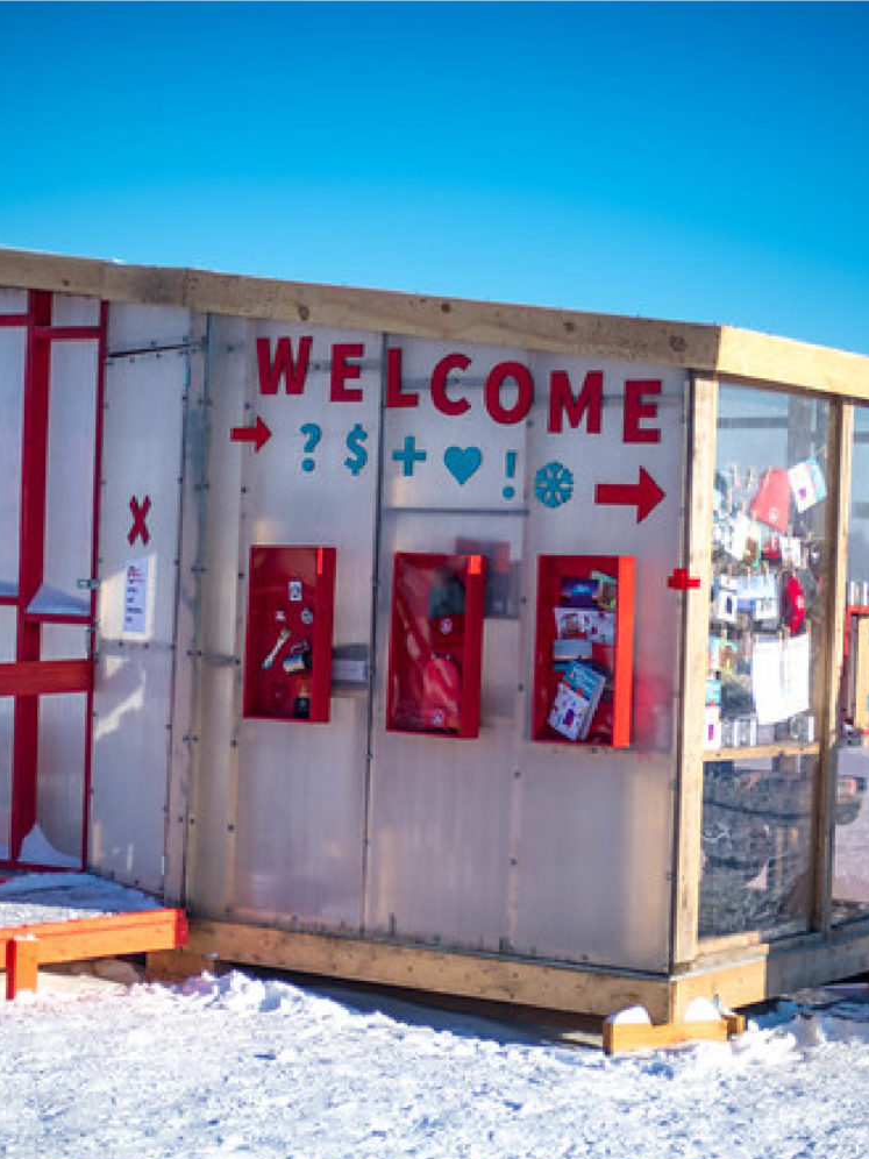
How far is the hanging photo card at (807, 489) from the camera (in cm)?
787.1
